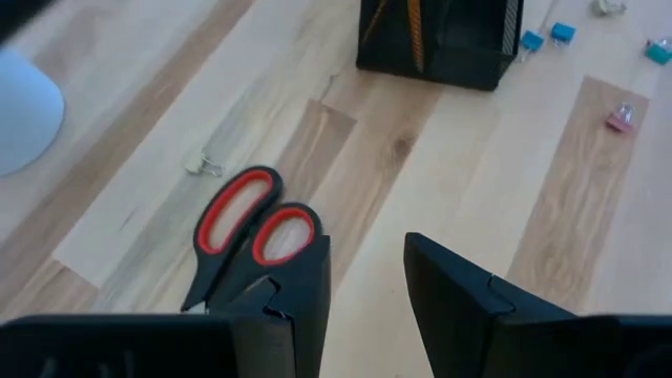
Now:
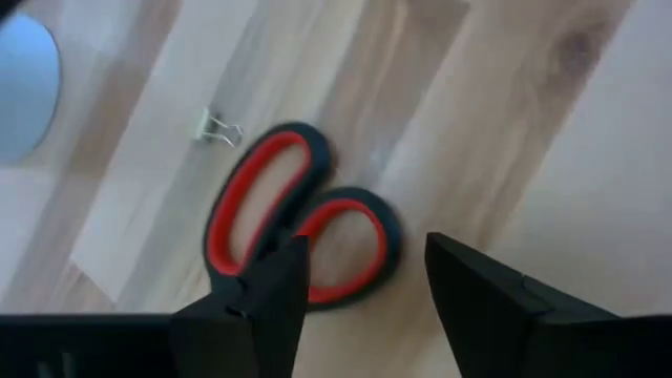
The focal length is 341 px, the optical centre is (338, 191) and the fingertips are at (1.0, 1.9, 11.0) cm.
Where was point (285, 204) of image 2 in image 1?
[255, 210]
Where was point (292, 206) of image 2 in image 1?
[260, 211]
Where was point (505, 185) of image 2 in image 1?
[371, 207]
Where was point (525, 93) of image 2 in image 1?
[381, 163]
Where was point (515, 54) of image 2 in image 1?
[377, 145]
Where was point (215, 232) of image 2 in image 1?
[205, 228]
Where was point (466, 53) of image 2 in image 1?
[355, 141]
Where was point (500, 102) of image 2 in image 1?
[370, 166]
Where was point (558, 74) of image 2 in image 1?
[395, 156]
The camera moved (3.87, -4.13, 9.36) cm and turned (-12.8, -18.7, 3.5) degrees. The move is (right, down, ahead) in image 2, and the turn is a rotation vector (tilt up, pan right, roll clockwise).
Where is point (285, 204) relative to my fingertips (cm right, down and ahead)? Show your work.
Same point in image 1: (255, 210)
Lens distortion: small
Corrected for the turn = (255, 210) rotated by (12.8, 18.7, -3.5) degrees = (367, 135)
Disparity in x = 367 - 285 = 82 px
Pixels from centre = 367 - 338 = 29 px
Depth = (focal length * move right - pixels from centre * move ahead) / disparity = (341 * 3.87 - 29 * 9.36) / 82 = (1319.67 - 271.44) / 82 = 1048.23 / 82 = 12.8 cm
Right of the camera = (x - centre x) * depth / focal length = (285 - 338) * 12.8 / 341 = -2.0 cm
Down from the camera = (y - centre y) * depth / focal length = (204 - 191) * 12.8 / 341 = 0.5 cm
Offset = (right, down, depth) - fingertips = (-2.0, 0.5, 12.8) - (1.0, 1.9, 11.0) = (-3.0, -1.4, 1.8) cm
If I closed now, would that point be between the fingertips? no
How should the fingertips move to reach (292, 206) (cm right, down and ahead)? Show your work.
Same point in image 1: (260, 211)
Lens distortion: small
Corrected for the turn = (260, 211) rotated by (12.8, 18.7, -3.5) degrees = (372, 135)
Disparity in x = 372 - 292 = 80 px
Pixels from centre = 372 - 338 = 34 px
Depth = (focal length * move right - pixels from centre * move ahead) / disparity = (341 * 3.87 - 34 * 9.36) / 80 = (1319.67 - 318.24) / 80 = 1001.43 / 80 = 12.5 cm
Right of the camera = (x - centre x) * depth / focal length = (292 - 338) * 12.5 / 341 = -1.7 cm
Down from the camera = (y - centre y) * depth / focal length = (206 - 191) * 12.5 / 341 = 0.5 cm
Offset = (right, down, depth) - fingertips = (-1.7, 0.5, 12.5) - (1.0, 1.9, 11.0) = (-2.7, -1.4, 1.5) cm
If I closed now, would that point be between the fingertips? no
